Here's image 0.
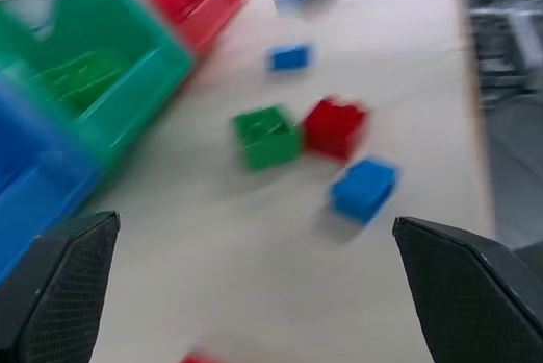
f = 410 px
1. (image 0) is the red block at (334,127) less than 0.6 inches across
No.
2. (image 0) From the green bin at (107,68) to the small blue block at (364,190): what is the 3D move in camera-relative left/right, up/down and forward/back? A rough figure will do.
6 inches right, 3 inches down, 2 inches back.
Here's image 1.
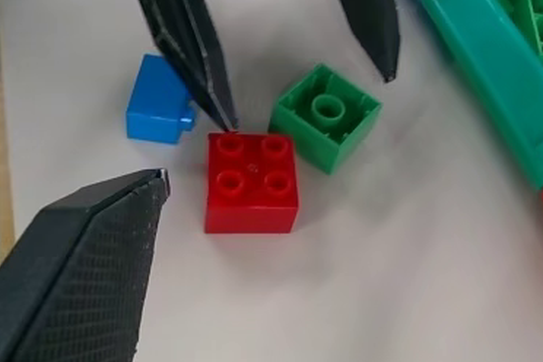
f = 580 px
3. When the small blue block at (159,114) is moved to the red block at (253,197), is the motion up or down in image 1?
Down.
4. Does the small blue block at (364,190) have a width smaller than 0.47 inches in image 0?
No.
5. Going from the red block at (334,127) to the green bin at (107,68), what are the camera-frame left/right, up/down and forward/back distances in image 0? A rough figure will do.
5 inches left, 2 inches up, 1 inch forward.
